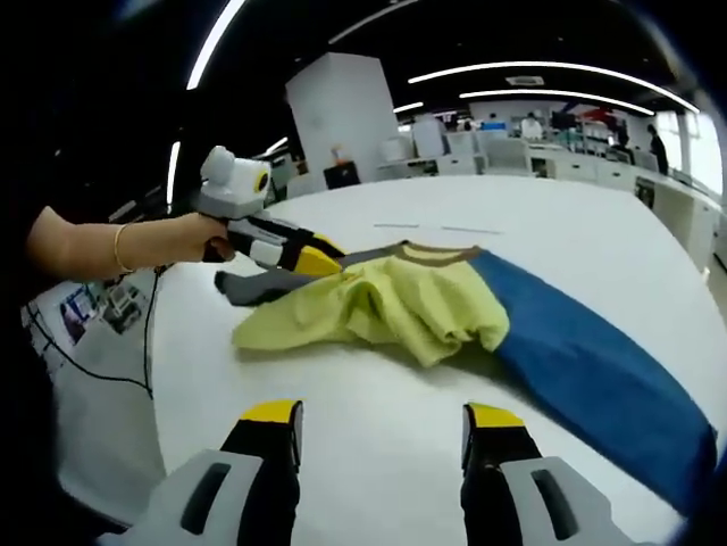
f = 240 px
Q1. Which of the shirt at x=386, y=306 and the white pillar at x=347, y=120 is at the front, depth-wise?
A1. The shirt.

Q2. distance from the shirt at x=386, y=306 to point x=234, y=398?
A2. 195 millimetres.

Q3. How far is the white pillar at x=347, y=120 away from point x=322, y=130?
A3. 363 millimetres.

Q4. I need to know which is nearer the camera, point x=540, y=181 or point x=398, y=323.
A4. Point x=398, y=323.

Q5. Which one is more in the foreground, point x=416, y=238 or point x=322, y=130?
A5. Point x=416, y=238.

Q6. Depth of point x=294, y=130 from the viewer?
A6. 2961 millimetres.

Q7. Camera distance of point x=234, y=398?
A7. 213 millimetres.

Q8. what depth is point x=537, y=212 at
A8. 404 millimetres.

